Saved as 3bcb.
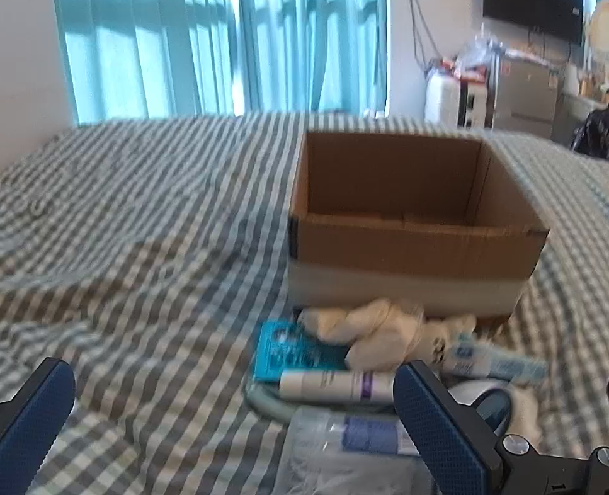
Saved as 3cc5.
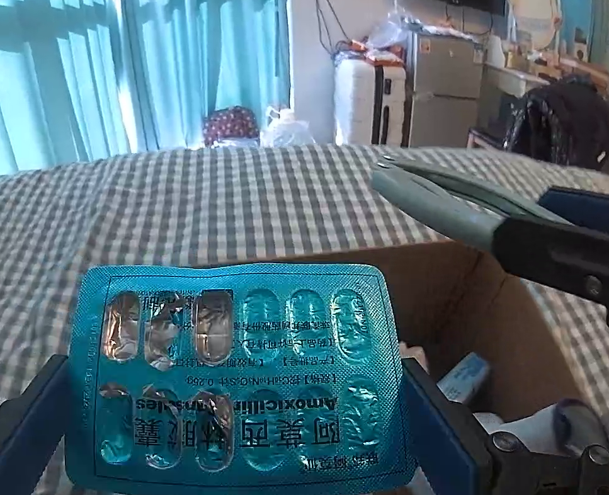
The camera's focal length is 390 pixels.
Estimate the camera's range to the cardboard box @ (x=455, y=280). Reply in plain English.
Around 255 millimetres.

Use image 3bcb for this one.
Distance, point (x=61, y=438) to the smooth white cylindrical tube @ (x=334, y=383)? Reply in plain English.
Close to 188 millimetres.

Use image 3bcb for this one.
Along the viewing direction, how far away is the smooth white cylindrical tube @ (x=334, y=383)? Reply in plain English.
It's 255 millimetres away.

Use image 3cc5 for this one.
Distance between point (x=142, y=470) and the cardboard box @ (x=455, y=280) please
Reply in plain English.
229 millimetres or so.

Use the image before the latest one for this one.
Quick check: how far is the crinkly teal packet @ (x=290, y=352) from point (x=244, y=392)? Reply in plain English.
Roughly 49 millimetres.

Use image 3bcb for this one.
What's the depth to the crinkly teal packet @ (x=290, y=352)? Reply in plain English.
Around 300 millimetres.

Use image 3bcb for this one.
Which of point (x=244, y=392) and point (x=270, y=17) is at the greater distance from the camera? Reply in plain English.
Point (x=270, y=17) is more distant.

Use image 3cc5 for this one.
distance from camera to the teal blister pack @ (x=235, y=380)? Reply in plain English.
95 millimetres, roughly.

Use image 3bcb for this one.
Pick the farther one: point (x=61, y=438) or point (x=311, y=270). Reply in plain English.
My answer is point (x=311, y=270).

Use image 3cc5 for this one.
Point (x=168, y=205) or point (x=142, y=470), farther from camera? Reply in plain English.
I'd go with point (x=168, y=205).

